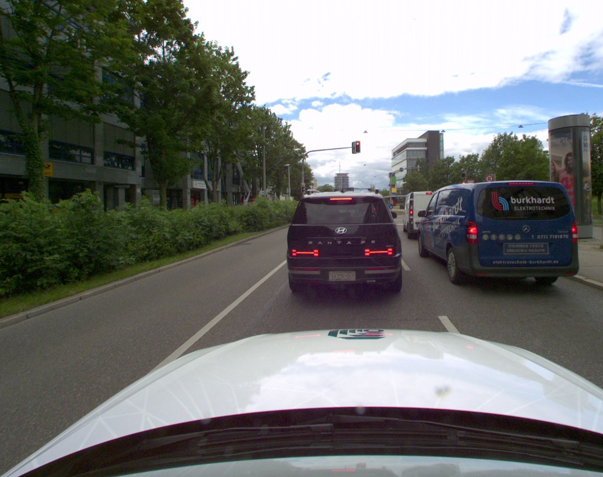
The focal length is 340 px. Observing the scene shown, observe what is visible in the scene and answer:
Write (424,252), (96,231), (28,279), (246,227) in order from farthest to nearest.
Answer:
1. (246,227)
2. (424,252)
3. (96,231)
4. (28,279)

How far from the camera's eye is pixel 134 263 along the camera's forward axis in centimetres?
820

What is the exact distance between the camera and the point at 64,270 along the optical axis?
758 centimetres

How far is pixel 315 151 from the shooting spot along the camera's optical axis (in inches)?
1123

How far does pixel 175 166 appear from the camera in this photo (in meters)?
20.7

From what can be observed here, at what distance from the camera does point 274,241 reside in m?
14.8

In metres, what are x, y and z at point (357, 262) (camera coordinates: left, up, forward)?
(-0.84, -0.35, 5.00)

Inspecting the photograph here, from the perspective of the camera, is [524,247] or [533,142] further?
[533,142]

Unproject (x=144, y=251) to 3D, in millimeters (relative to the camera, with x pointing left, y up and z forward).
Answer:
(4105, -289, 10003)

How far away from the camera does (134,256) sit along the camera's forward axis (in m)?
9.49

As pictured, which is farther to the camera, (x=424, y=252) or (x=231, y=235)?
(x=231, y=235)

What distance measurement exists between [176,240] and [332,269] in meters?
7.49

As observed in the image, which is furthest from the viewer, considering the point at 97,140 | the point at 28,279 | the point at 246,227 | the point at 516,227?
the point at 97,140

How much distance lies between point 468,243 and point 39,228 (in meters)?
7.66

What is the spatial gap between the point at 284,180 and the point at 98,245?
4385cm

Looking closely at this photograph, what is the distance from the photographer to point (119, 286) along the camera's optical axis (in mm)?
7749

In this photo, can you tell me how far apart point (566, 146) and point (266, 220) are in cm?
1453

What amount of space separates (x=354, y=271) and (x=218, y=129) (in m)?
26.1

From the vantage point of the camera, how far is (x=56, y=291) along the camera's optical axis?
23.2 ft

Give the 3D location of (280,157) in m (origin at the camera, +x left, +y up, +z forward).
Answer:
(2.38, 10.26, 43.29)

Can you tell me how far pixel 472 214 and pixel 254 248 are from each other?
352 inches

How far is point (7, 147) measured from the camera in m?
17.2
